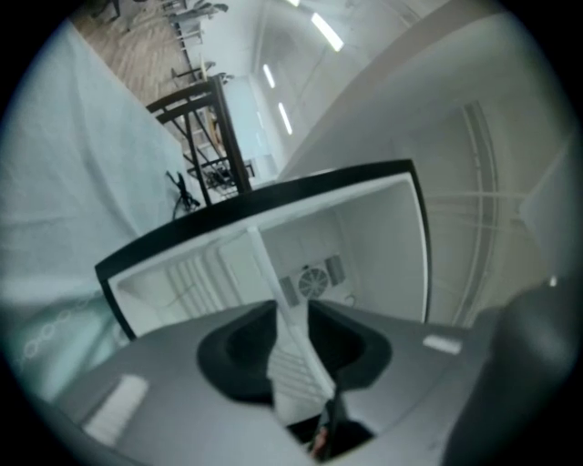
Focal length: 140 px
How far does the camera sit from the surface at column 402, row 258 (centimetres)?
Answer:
21.6 centimetres
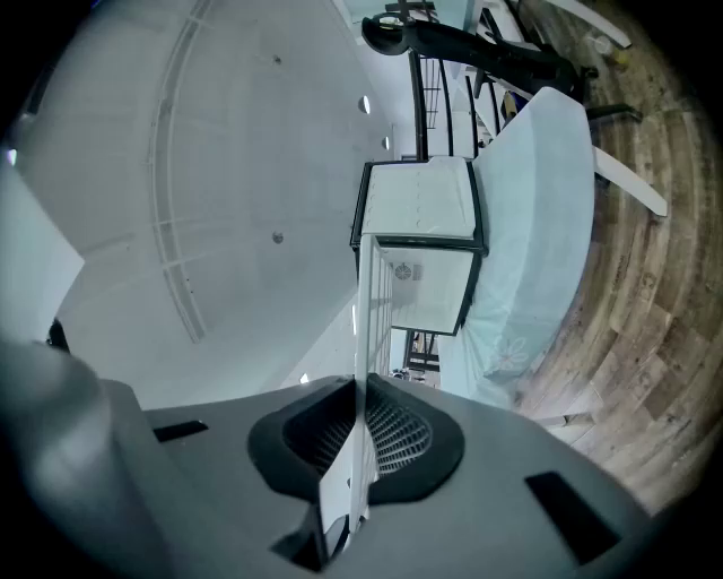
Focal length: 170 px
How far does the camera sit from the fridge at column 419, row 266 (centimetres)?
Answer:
82.0 centimetres
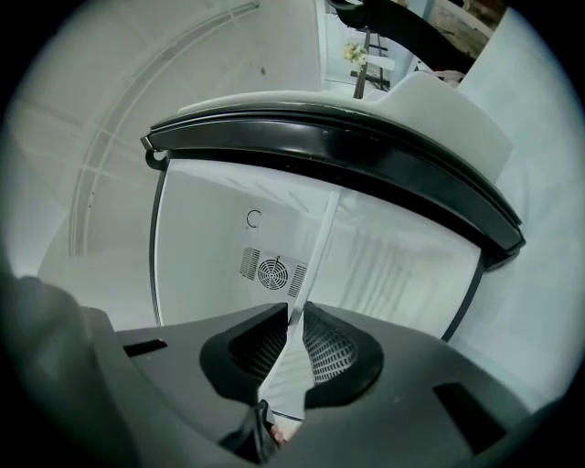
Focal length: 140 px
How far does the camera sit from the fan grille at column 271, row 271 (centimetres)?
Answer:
34.5 centimetres
